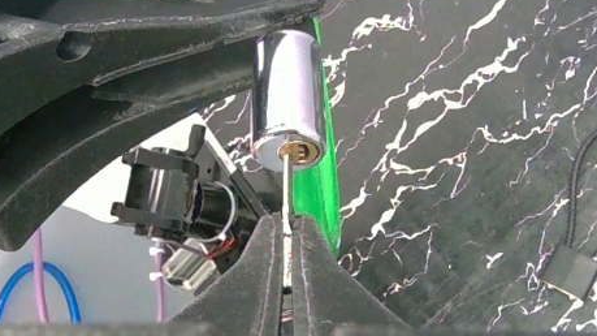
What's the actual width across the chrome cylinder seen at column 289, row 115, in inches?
0.8 in

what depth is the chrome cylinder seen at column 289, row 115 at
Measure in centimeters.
15.4 cm

